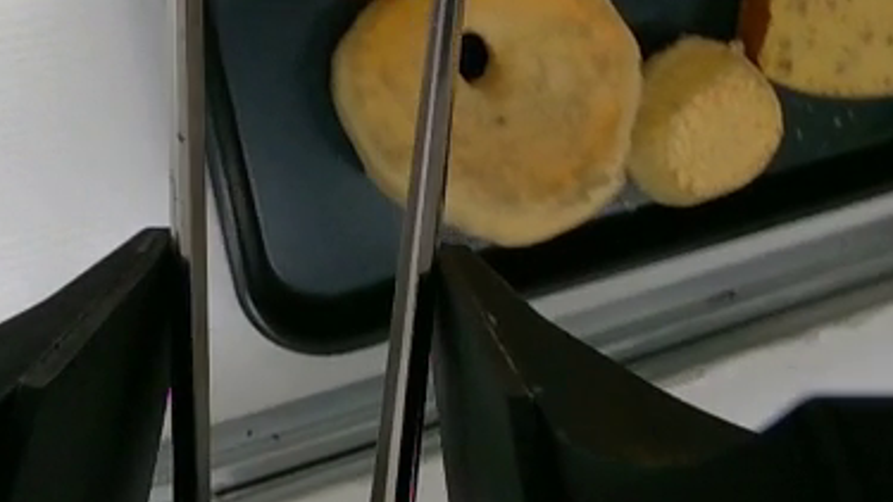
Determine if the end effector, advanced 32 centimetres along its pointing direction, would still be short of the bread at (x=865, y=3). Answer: no
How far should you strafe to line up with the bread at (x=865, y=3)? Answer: Roughly 217 millimetres to the right for the bread at (x=865, y=3).
